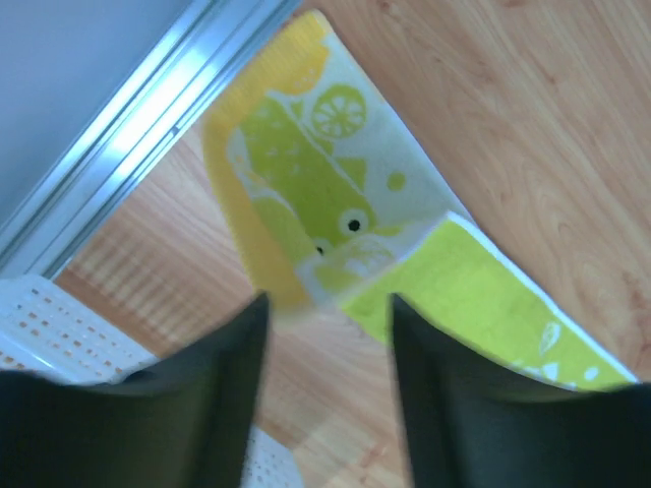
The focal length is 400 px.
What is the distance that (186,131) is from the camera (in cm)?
27.1

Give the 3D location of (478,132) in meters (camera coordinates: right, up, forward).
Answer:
(0.107, 0.084, 0.290)

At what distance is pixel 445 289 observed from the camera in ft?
1.051

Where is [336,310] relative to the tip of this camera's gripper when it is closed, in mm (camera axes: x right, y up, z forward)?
(4, -32, 181)

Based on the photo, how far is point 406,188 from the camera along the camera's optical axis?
0.292m

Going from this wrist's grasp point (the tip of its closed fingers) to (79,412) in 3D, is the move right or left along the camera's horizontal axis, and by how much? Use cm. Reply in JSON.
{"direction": "left", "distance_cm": 2.4}

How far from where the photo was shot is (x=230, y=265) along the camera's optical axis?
1.006 ft

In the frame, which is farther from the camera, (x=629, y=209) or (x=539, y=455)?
(x=629, y=209)

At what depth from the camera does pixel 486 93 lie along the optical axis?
280mm

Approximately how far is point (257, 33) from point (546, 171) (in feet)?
0.767

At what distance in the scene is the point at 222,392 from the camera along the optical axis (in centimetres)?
7.7

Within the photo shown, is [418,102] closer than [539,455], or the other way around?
[539,455]

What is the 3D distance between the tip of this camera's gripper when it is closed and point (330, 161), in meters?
0.155

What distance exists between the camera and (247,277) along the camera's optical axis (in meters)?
0.311

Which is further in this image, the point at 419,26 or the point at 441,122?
the point at 441,122

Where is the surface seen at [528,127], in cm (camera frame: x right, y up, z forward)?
(14.5, 8.8, 29.1)

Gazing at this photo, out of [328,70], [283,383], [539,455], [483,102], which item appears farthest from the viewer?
[283,383]

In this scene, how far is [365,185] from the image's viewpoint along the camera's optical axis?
0.289 metres

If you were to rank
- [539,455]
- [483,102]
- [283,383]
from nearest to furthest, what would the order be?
[539,455]
[483,102]
[283,383]

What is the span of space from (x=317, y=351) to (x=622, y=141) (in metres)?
0.293

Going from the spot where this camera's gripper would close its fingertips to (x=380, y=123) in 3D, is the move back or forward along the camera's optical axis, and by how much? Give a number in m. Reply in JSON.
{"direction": "forward", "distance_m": 0.126}

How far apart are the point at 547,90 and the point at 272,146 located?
202 mm

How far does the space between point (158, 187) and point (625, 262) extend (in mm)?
385

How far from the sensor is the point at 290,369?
34.9cm

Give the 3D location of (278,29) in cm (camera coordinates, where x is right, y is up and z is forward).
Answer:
(-3.5, 14.1, 25.6)

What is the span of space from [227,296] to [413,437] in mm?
241

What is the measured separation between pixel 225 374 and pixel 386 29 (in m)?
0.255
